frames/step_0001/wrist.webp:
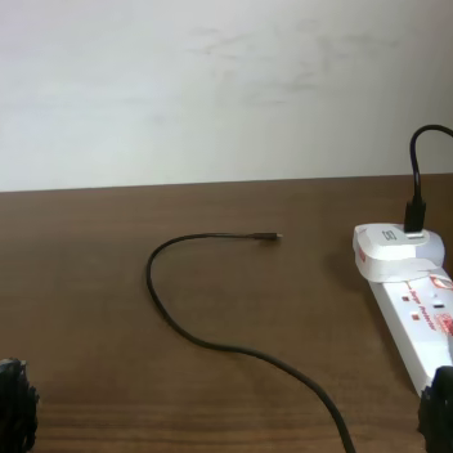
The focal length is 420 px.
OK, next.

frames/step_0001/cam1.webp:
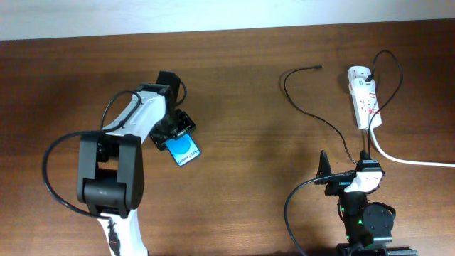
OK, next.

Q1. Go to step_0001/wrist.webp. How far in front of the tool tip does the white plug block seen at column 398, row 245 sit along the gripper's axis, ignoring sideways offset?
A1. Ignoring sideways offset, the white plug block seen at column 398, row 245 is ahead of the fingertips along the tool axis by 10 inches.

